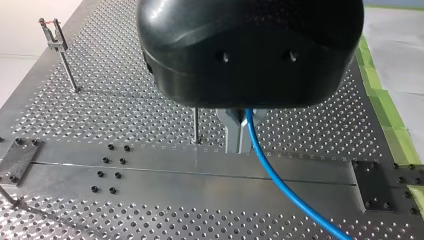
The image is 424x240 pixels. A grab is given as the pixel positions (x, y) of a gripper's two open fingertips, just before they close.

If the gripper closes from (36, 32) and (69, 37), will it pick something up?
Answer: Yes

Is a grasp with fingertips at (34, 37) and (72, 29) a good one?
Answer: Yes

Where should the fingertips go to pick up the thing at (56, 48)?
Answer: [[34, 32], [72, 36]]

